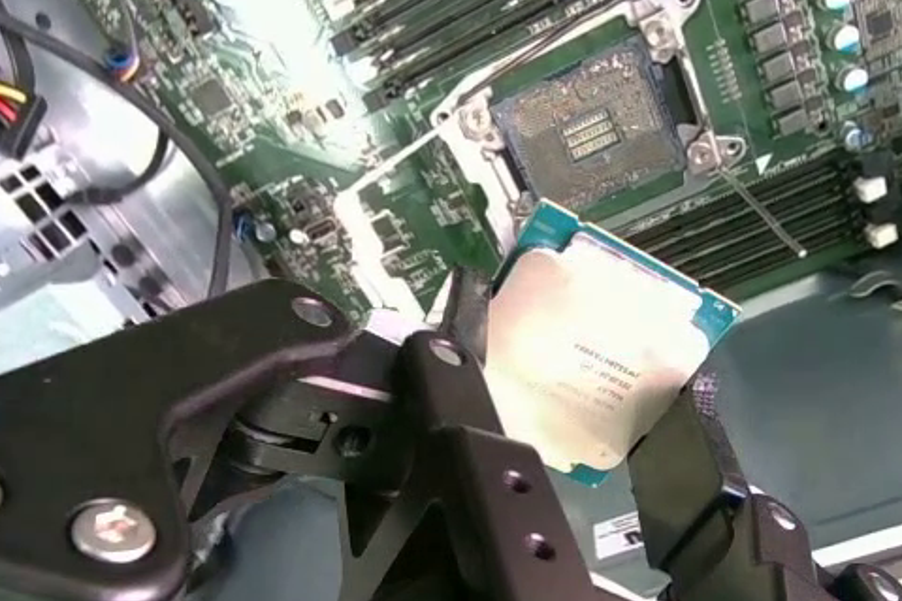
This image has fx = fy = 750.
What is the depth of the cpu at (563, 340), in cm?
15.2
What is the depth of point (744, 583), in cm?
10.5
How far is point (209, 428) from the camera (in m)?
0.09
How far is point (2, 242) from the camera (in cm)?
26.8
